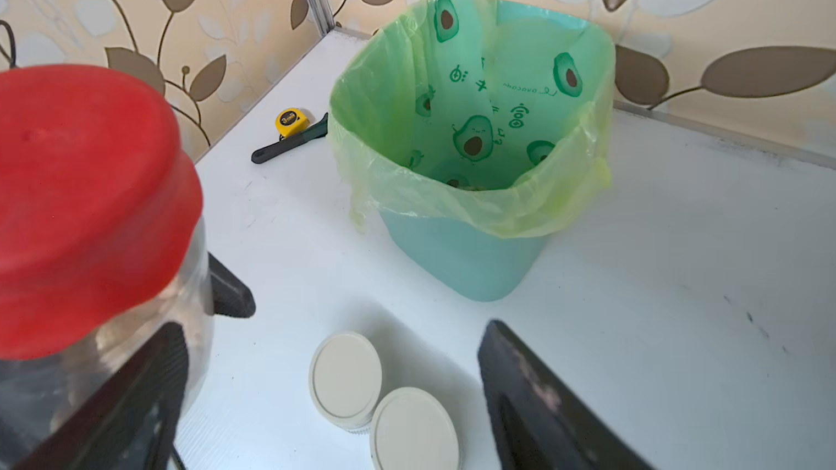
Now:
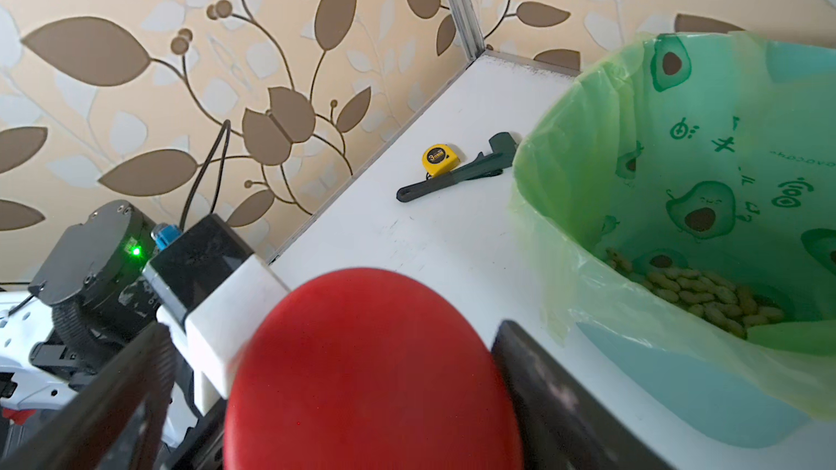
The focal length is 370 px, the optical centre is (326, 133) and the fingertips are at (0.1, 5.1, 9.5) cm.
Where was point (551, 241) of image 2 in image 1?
[354, 150]
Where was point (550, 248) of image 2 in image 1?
[353, 156]
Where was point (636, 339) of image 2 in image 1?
[407, 213]
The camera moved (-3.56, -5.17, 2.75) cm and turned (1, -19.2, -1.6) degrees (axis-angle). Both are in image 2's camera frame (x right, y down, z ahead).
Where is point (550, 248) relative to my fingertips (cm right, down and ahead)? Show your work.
Same point in image 1: (353, 156)
Lens distortion: small, but non-square pixels can throw off triangulation
Estimated depth ≈ 27.1 cm
Right of the camera ≈ 16.3 cm
Down from the camera ≈ 7.8 cm
Offset = (right, down, depth) - fingertips = (16.3, 7.8, 27.1) - (0.1, 5.1, 9.5) = (16.2, 2.7, 17.6) cm
Between the fingers? no
